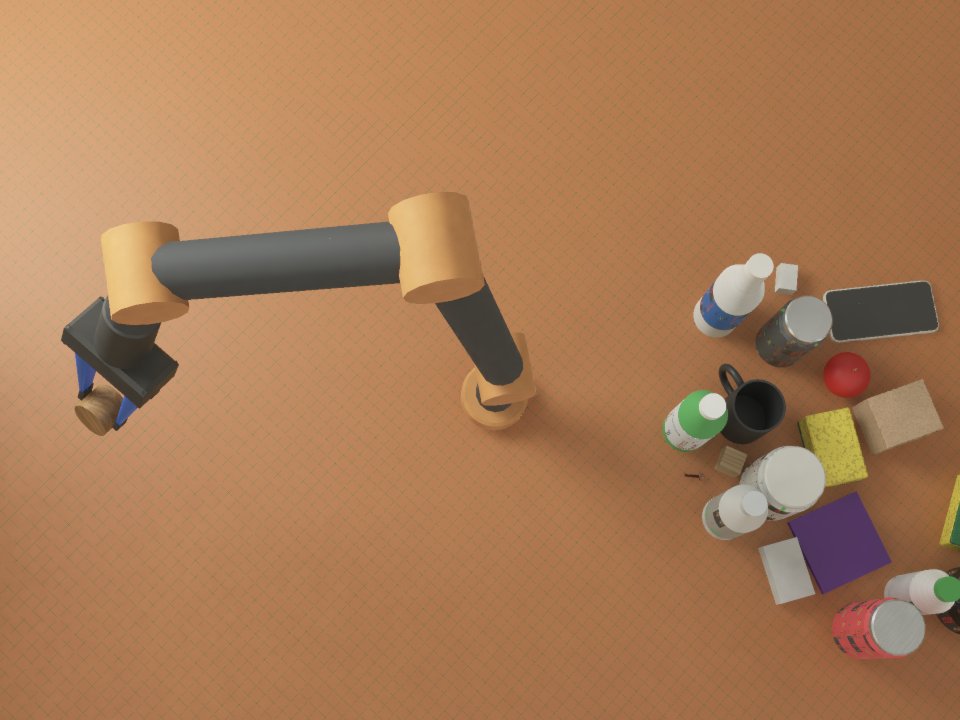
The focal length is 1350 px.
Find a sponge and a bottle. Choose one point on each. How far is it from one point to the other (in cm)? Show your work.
Sponge: pixel (834, 445), depth ≈ 173.2 cm
Bottle: pixel (732, 296), depth ≈ 164.7 cm
Gap in the image plane ≈ 23.8 cm
Depth gap = 173.2 − 164.7 = 8.5 cm
Total distance = √(gap in the image plane² + depth gap²) = √(23.8² + 8.5²) = 25.3 cm
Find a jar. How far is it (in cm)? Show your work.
Location: (787, 480)
Edges: (768, 453), (802, 510)
Apparent size = √((802 − 768)² + (510 − 453)²) = 66 px
True size ≈ 7.9 cm
Depth = focal length × true size / apparent size = 1350 × 7.9 / 66 = 161.6 cm
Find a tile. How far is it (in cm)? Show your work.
Location: (839, 542)
Edges: (805, 559), (873, 526)
Apparent size = √((873 − 805)² + (559 − 526)²) = 76 px
True size ≈ 10.0 cm
Depth = focal length × true size / apparent size = 1350 × 10.0 / 76 = 177.6 cm
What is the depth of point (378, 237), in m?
1.068
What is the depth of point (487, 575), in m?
1.709
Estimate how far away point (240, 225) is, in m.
1.793
